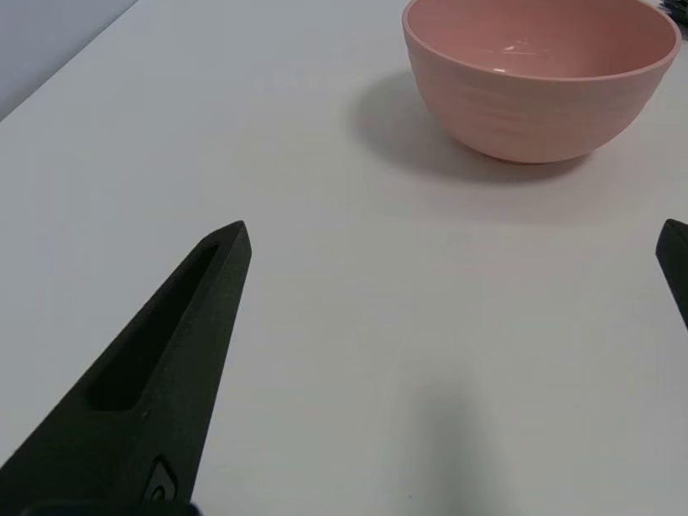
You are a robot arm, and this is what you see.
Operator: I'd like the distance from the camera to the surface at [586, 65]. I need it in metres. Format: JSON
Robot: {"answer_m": 0.332}
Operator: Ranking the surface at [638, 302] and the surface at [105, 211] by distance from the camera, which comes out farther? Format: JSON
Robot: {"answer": "surface at [105, 211]"}
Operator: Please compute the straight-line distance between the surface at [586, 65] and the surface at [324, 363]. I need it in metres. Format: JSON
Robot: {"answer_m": 0.259}
